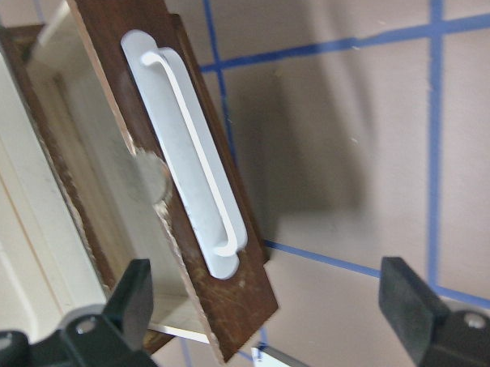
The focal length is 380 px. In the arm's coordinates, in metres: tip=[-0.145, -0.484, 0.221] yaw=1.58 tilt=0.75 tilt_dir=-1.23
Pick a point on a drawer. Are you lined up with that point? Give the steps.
Drawer: pixel (86, 107)
Spot straight below the gripper: (436, 130)
Gap right in the image ≈ -0.261 m
Gap up in the image ≈ 0.012 m
Image right, in the arm's axes = (cos(yaw), sin(yaw)) = (cos(1.58), sin(1.58)) = (-0.009, 1.000)
Image up, in the arm's axes = (-sin(yaw), cos(yaw)) = (-1.000, -0.009)
Move = gap right × image right + gap up × image up = -0.261 × (-0.009, 1.000) + 0.012 × (-1.000, -0.009) = (-0.010, -0.261) m
Target = tip + move = (-0.145, -0.484) + (-0.010, -0.261) = (-0.155, -0.745) m
Length of the move = √((-0.010)² + (-0.261)²) = 0.261 m
Lined up (within 0.02 m)? 0.261 ≥ 0.02, so no
